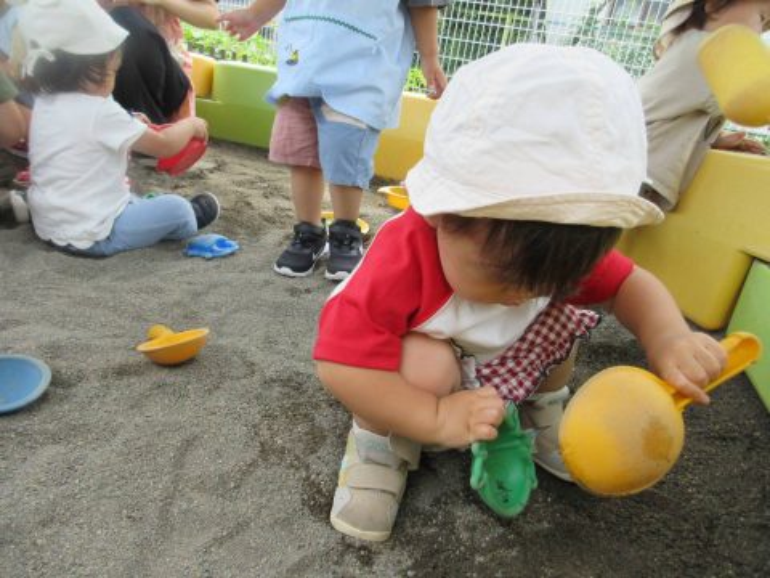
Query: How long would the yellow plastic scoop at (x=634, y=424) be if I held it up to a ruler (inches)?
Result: About 7.5 in.
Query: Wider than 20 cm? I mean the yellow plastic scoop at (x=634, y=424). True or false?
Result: False.
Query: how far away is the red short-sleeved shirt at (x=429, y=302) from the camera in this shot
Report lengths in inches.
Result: About 31.8 in.
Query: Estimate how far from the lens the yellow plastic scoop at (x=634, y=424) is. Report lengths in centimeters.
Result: About 74.2 cm.
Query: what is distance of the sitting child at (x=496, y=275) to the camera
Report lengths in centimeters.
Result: About 73.5 cm.
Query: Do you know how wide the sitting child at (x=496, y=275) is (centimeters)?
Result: About 31.3 cm.
